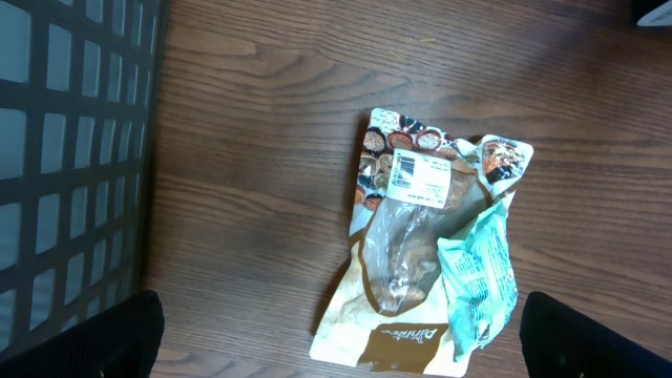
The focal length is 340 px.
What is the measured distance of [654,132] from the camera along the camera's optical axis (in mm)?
309

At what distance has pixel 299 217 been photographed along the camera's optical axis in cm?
30.4

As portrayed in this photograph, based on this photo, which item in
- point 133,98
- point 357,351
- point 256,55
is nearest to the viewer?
point 133,98

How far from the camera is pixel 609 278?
32.6cm

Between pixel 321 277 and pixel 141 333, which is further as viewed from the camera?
pixel 321 277

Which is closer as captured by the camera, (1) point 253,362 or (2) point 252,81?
(2) point 252,81

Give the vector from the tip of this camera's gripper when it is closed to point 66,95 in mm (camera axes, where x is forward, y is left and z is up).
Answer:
(63, 127, 79)

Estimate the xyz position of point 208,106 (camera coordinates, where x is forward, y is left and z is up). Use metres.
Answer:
(0.288, 0.110, 0.071)

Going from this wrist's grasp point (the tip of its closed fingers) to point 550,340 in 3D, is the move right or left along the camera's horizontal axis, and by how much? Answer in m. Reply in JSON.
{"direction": "right", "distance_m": 0.051}

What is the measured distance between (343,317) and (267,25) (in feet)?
0.845

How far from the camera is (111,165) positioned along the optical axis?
8.43 inches

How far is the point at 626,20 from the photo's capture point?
0.964 feet

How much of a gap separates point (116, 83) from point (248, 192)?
0.129m

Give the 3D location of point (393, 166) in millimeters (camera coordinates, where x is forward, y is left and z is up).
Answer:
(271, -44, 19)

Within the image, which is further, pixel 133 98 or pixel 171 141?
pixel 171 141

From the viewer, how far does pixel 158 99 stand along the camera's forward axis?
28.4 cm

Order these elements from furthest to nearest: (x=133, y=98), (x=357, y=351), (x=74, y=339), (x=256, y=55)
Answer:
1. (x=357, y=351)
2. (x=256, y=55)
3. (x=133, y=98)
4. (x=74, y=339)

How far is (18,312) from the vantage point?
0.147m

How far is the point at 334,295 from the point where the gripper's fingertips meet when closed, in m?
0.209

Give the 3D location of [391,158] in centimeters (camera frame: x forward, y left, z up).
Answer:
(27.6, -4.3, 2.6)

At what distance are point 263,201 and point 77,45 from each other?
0.170 m

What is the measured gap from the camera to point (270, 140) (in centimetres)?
29.4

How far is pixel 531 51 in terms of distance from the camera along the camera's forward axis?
294mm

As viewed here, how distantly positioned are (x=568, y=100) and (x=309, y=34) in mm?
236

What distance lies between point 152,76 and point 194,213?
117mm

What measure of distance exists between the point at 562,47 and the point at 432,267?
0.223 m

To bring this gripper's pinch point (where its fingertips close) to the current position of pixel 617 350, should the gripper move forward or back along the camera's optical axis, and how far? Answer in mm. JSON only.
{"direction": "back", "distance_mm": 31}
